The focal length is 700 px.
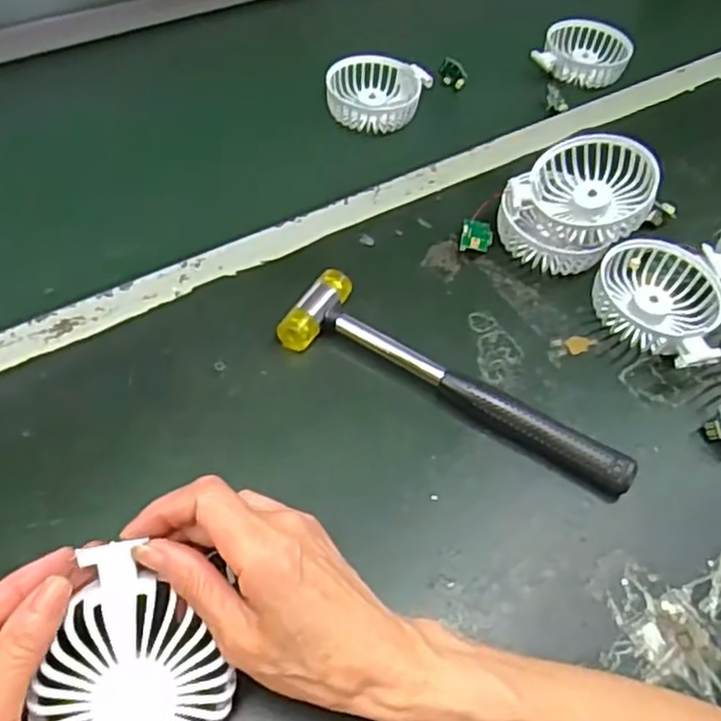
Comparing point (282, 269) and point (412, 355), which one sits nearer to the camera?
point (412, 355)

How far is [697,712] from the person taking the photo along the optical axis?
320mm

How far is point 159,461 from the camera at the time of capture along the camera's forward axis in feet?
1.383

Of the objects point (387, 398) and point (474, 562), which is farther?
point (387, 398)

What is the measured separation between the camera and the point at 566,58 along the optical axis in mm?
740

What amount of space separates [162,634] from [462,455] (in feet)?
0.691

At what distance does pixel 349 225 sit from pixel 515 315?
147 millimetres

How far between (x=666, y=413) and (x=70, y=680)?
0.388m

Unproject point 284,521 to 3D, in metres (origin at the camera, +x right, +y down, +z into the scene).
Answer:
(-0.033, 0.070, 0.307)

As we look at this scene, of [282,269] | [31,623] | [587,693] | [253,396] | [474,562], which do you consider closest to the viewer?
[31,623]

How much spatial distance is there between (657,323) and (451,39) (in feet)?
1.434

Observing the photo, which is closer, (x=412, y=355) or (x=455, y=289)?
(x=412, y=355)

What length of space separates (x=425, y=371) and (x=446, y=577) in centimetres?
12.9

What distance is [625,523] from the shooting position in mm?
428

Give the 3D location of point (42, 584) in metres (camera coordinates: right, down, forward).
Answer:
(-0.133, 0.094, 0.296)

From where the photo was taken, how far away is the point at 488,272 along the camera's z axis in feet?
1.750

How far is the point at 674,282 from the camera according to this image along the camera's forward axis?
534mm

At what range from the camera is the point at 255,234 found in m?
0.543

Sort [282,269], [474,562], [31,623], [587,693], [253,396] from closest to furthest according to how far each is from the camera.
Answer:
[31,623] < [587,693] < [474,562] < [253,396] < [282,269]

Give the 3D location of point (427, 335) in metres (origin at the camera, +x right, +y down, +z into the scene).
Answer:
(0.047, -0.017, 0.490)

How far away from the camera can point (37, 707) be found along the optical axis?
0.288 meters

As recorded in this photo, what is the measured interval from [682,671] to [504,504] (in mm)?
127

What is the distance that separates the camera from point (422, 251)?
53.9cm
